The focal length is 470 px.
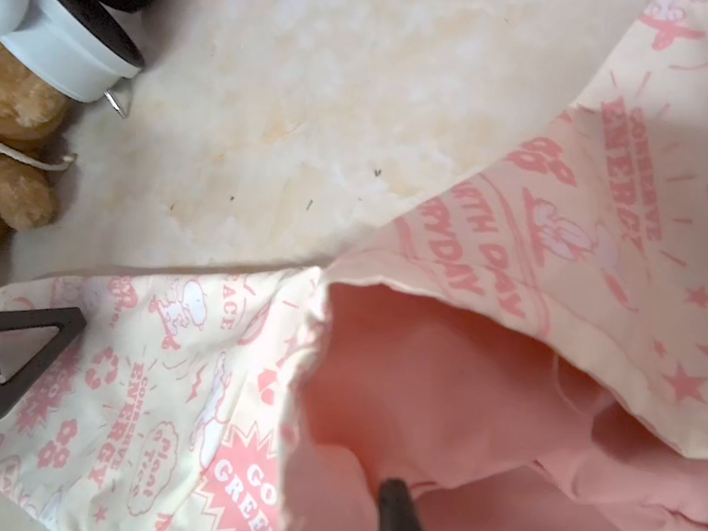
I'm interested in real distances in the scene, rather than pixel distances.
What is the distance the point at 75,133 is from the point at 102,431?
290 mm

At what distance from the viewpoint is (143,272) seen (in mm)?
358

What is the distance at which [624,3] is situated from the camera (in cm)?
22.9

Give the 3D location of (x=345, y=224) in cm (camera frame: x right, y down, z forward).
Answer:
(-0.4, -2.2, 27.6)

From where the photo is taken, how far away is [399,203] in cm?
26.2

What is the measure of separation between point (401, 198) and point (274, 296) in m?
0.086

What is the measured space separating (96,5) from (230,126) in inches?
7.87

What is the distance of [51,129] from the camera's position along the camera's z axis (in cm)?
45.5

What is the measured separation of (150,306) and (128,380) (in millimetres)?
48

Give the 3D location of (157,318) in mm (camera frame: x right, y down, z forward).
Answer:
(-135, 34, 331)

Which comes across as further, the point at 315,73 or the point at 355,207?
the point at 315,73

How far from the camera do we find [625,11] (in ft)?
0.745

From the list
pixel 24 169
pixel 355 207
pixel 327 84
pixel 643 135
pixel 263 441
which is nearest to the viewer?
pixel 643 135

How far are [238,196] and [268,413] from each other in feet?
0.482

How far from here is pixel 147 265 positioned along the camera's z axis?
35.7cm

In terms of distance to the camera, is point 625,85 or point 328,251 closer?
point 625,85

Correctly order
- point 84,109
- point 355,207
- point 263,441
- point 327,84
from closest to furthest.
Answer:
point 263,441, point 355,207, point 327,84, point 84,109

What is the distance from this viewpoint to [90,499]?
29.8 centimetres

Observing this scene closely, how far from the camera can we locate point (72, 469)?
0.321 metres

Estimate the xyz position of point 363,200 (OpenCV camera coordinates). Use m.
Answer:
(0.006, -0.036, 0.275)

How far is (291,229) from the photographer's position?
0.970 feet

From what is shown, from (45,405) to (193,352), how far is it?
149 millimetres

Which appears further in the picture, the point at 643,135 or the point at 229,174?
the point at 229,174
